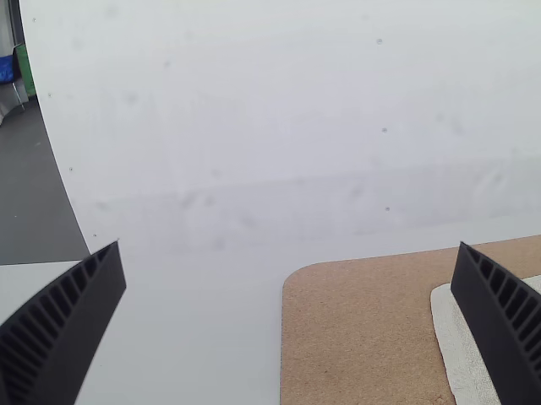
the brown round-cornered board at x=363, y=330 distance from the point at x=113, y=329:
24 centimetres
